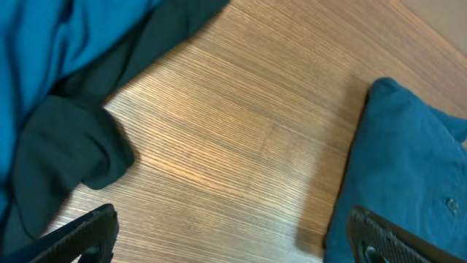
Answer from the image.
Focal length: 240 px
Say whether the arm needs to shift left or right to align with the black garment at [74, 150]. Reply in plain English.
To center on the black garment at [74, 150], the arm must translate left.
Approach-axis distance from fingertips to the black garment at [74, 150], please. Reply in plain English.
Along the tool axis, the black garment at [74, 150] sits beyond the tool tip by 8.5 centimetres.
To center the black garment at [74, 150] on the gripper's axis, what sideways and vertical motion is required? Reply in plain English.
The in-plane displacement from the gripper axis to the black garment at [74, 150] amounts to 12.3 centimetres left and 2.1 centimetres down.
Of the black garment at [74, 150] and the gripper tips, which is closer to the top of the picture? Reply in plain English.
The black garment at [74, 150] is closer to the top edge than the gripper tips.
